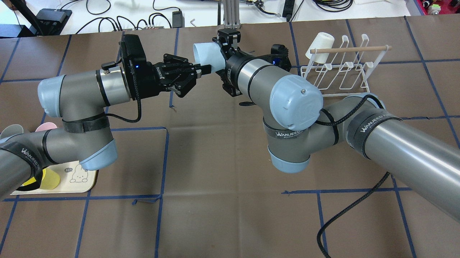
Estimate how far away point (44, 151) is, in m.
0.491
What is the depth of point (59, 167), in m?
0.854
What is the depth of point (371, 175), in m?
0.777
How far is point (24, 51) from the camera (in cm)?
109.3
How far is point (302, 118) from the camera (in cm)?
37.4
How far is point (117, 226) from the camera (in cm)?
76.7
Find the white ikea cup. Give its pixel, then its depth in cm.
(323, 40), 81.9 cm
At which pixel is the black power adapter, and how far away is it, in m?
(178, 19), 1.209 m
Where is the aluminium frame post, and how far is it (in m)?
(231, 20), 1.034 m
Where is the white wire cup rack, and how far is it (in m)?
(348, 71), 0.949 m
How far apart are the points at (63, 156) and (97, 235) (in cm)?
38.1
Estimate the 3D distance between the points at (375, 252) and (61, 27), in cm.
158.4
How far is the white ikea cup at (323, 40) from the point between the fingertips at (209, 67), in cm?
44.8
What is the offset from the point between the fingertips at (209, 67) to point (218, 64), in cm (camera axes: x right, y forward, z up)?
2.1, 0.7, 0.9
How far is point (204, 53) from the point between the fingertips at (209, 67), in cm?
3.4
